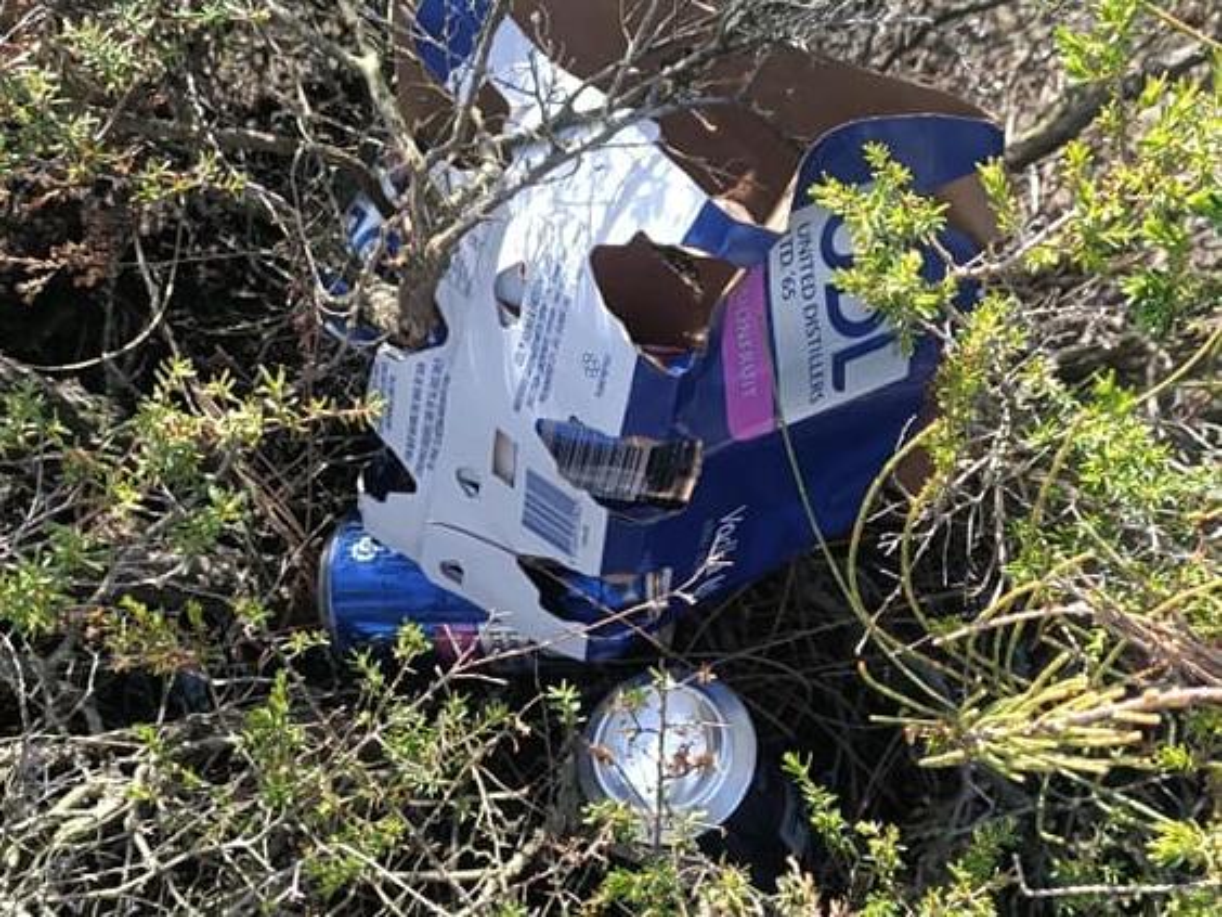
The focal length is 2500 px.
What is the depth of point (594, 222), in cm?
88.3
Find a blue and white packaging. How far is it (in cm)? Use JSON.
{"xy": [627, 415], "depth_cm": 86.9}
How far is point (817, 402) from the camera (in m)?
0.904
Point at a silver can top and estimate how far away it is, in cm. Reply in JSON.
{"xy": [670, 751], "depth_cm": 90.7}
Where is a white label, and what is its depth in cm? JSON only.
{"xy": [824, 324], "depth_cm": 89.6}
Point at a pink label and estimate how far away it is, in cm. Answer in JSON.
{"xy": [748, 358], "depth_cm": 88.4}
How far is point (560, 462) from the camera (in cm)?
90.0
